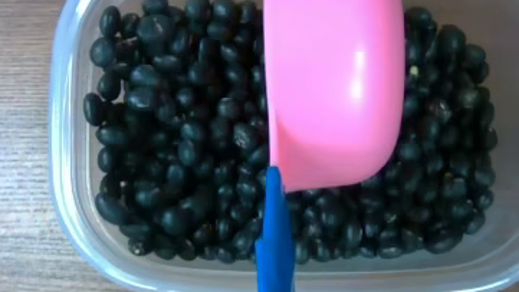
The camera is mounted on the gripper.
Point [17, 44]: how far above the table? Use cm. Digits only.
0.0
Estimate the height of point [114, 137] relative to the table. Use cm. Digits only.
6.8
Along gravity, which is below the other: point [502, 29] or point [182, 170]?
point [502, 29]
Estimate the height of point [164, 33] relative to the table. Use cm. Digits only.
6.5
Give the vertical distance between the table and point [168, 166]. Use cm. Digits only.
5.8
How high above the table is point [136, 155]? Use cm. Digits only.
6.1
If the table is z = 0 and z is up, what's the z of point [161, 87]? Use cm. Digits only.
6.4
